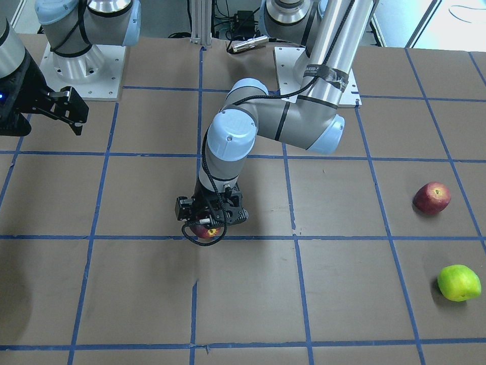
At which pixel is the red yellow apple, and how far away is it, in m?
(432, 197), 0.868 m
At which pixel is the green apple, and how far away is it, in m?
(457, 283), 0.758 m
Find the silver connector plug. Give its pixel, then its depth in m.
(251, 42), 1.187 m
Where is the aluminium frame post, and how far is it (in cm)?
(201, 9), 108.8 cm
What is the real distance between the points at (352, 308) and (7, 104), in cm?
75.6
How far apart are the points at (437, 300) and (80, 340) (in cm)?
78.9
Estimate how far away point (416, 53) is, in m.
1.225
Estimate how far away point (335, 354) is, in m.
0.739
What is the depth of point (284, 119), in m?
0.627
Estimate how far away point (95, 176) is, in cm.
92.2
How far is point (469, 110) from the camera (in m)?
1.099
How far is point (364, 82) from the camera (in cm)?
114.5
